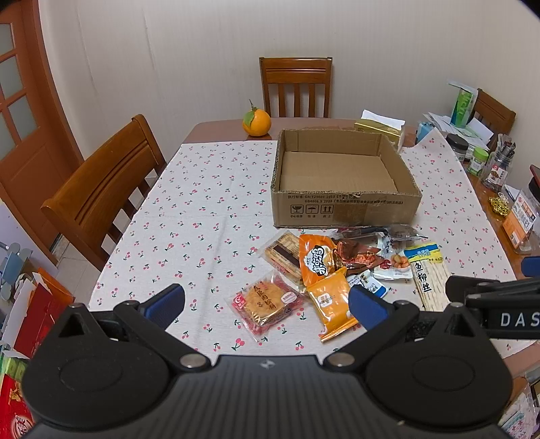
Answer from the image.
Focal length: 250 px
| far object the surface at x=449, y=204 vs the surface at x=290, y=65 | The surface at x=290, y=65 |
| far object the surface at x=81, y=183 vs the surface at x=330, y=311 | The surface at x=81, y=183 |
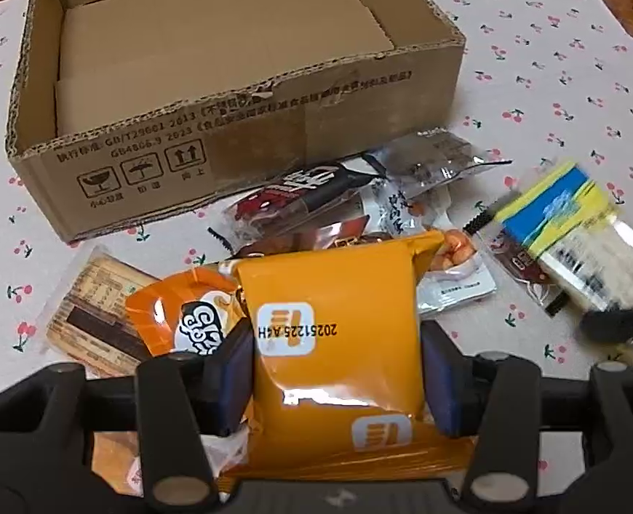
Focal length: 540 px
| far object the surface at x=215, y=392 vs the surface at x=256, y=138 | The surface at x=256, y=138 |
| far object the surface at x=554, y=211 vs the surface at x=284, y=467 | The surface at x=554, y=211 |
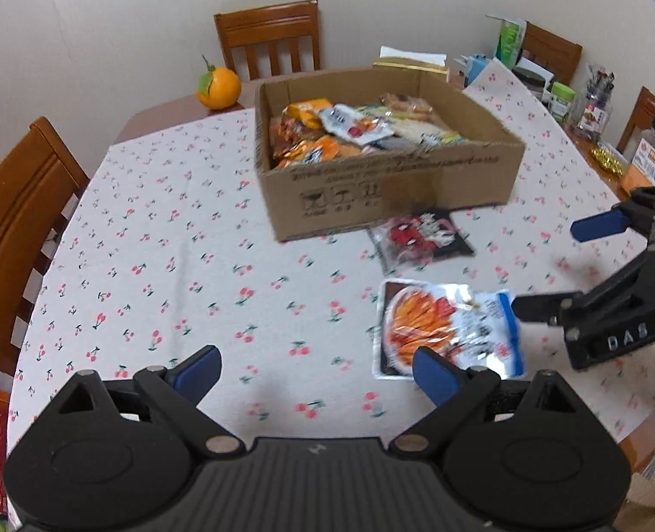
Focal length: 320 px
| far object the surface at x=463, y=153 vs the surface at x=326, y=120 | The surface at x=326, y=120 |
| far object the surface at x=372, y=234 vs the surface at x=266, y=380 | The surface at x=372, y=234 |
